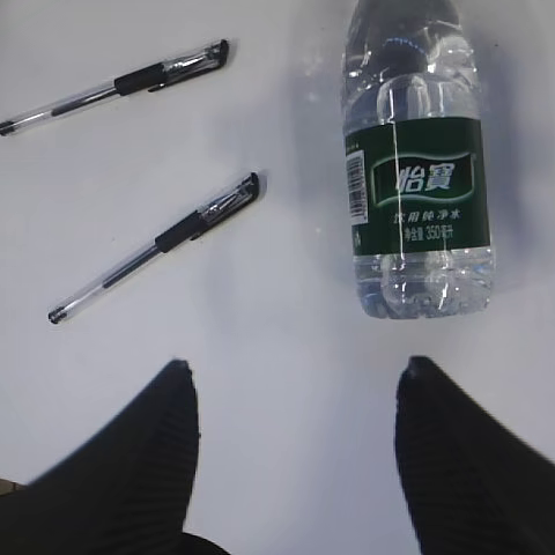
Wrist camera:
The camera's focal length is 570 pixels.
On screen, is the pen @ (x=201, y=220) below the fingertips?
No.
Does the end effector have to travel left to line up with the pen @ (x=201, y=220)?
Yes.
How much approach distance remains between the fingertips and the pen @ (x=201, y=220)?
I'd say 7.4 inches.
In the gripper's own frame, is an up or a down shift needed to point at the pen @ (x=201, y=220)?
The gripper should go down.
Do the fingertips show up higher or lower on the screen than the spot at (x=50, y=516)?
The fingertips are higher in the image.
